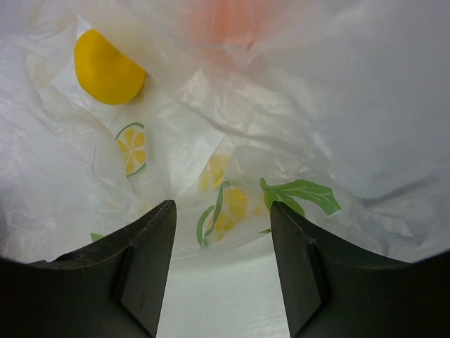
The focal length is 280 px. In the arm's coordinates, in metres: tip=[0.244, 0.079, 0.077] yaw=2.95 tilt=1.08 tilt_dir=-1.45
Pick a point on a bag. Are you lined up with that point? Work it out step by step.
Bag: pixel (351, 105)
Going straight down, the gripper lands at: (271, 206)
Offset right in the image ~ 0.060 m
Offset up in the image ~ 0.069 m
Image right, in the arm's axes = (cos(yaw), sin(yaw)) = (cos(2.95), sin(2.95)) = (-0.982, 0.190)
Image up, in the arm's axes = (-sin(yaw), cos(yaw)) = (-0.190, -0.982)
Move = offset right * image right + offset up * image up = 0.060 * (-0.982, 0.190) + 0.069 * (-0.190, -0.982) = (-0.072, -0.056) m
New position = tip + move = (0.244, 0.079) + (-0.072, -0.056) = (0.172, 0.023) m
Length of the move = sqrt((-0.072)**2 + (-0.056)**2) = 0.091 m
Lined up (within 0.02 m)? 0.091 >= 0.02, so no
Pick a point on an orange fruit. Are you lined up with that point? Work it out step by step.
Orange fruit: pixel (225, 24)
Going straight down, the gripper lands at: (271, 206)
Offset right in the image ~ -0.039 m
Offset up in the image ~ 0.164 m
Image right, in the arm's axes = (cos(yaw), sin(yaw)) = (cos(2.95), sin(2.95)) = (-0.982, 0.190)
Image up, in the arm's axes = (-sin(yaw), cos(yaw)) = (-0.190, -0.982)
Move = offset right * image right + offset up * image up = -0.039 * (-0.982, 0.190) + 0.164 * (-0.190, -0.982) = (0.007, -0.168) m
New position = tip + move = (0.244, 0.079) + (0.007, -0.168) = (0.251, -0.089) m
Length of the move = sqrt(0.007**2 + (-0.168)**2) = 0.168 m
Lined up (within 0.02 m)? 0.168 >= 0.02, so no
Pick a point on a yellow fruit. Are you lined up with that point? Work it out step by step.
Yellow fruit: pixel (107, 67)
Going straight down, the gripper lands at: (271, 206)
Offset right in the image ~ -0.146 m
Offset up in the image ~ 0.133 m
Image right, in the arm's axes = (cos(yaw), sin(yaw)) = (cos(2.95), sin(2.95)) = (-0.982, 0.190)
Image up, in the arm's axes = (-sin(yaw), cos(yaw)) = (-0.190, -0.982)
Move = offset right * image right + offset up * image up = -0.146 * (-0.982, 0.190) + 0.133 * (-0.190, -0.982) = (0.118, -0.158) m
New position = tip + move = (0.244, 0.079) + (0.118, -0.158) = (0.362, -0.079) m
Length of the move = sqrt(0.118**2 + (-0.158)**2) = 0.197 m
Lined up (within 0.02 m)? 0.197 >= 0.02, so no
